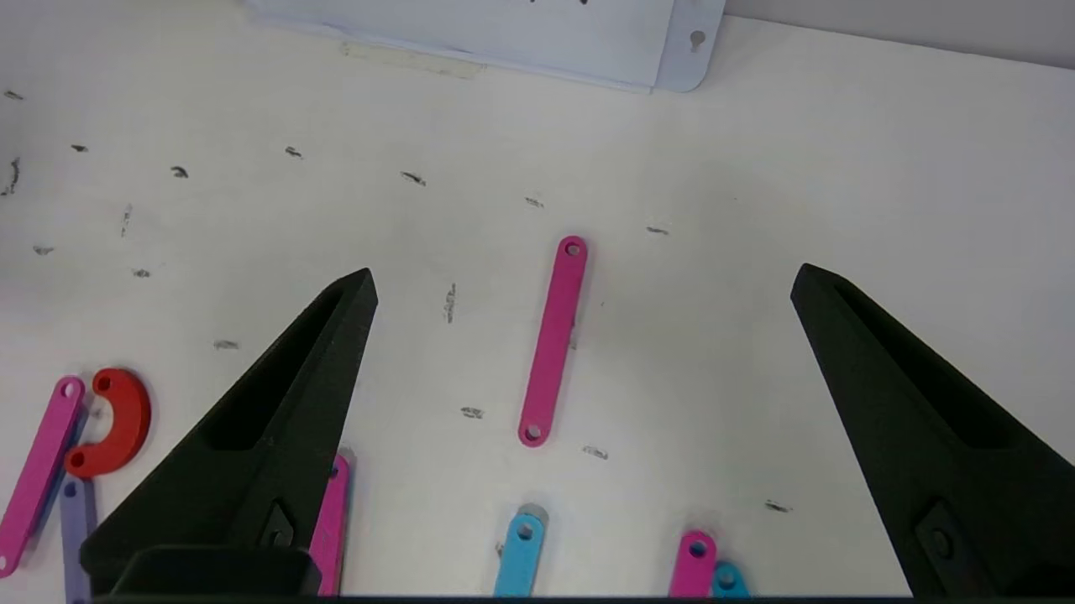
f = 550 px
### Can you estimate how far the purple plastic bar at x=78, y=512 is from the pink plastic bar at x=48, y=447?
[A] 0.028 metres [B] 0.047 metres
B

